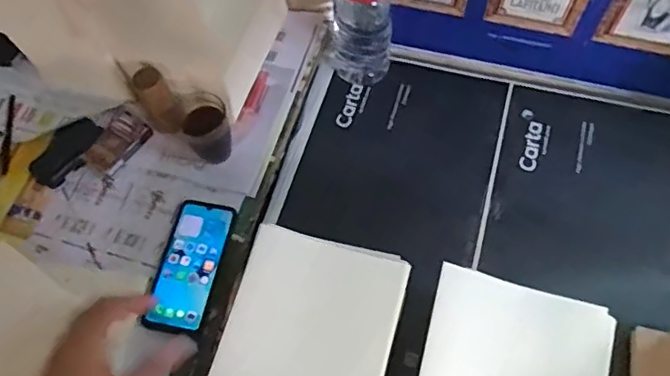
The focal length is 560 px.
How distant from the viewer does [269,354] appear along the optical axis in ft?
1.827

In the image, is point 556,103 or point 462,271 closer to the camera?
point 462,271

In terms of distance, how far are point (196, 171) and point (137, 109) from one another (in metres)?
0.150

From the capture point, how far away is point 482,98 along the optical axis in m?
0.878

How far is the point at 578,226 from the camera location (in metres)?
0.795

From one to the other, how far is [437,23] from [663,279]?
47.9cm

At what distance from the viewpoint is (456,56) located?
35.37 inches

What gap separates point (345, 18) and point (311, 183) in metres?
0.251

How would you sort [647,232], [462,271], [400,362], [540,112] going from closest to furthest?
[462,271]
[400,362]
[647,232]
[540,112]

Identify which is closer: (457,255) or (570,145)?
(457,255)

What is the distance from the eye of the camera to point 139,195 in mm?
784

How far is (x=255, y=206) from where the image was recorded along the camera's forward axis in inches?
30.23

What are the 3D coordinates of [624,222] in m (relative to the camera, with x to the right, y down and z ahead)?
(0.409, 0.049, 0.787)

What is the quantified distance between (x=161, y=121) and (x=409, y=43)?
39.9 cm

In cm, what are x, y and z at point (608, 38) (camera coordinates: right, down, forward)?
(38.9, -21.3, 79.4)

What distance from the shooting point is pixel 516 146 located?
83.9 cm

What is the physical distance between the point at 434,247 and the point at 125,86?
0.522m

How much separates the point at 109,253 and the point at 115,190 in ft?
0.310

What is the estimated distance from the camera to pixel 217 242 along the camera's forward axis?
73.1cm

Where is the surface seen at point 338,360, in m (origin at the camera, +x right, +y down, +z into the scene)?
(0.003, 0.172, 0.556)

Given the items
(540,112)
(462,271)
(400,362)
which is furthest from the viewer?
(540,112)

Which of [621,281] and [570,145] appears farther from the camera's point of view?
[570,145]

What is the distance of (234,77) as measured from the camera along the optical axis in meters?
0.806
